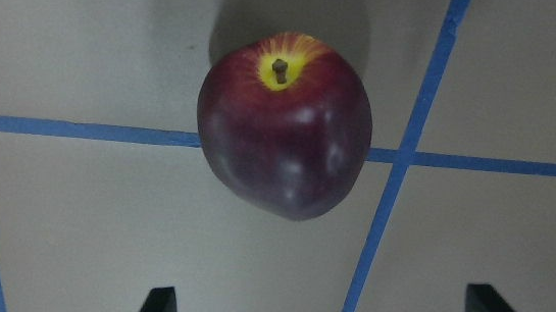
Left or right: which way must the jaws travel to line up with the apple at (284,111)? left
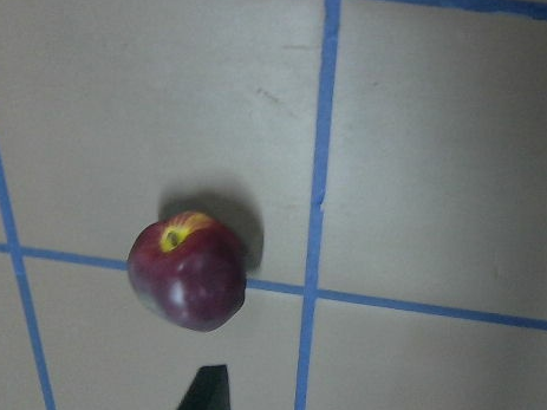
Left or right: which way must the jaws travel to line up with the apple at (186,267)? left
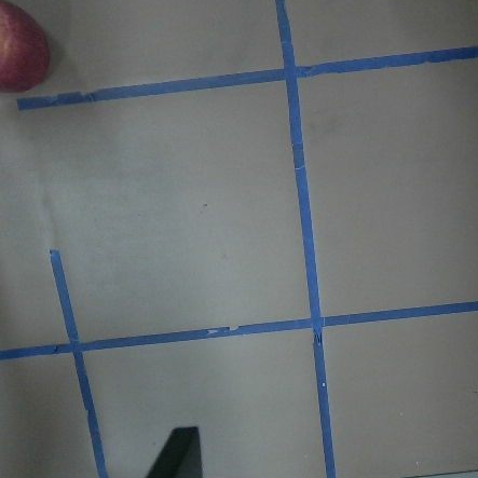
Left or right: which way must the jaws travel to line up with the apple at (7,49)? left
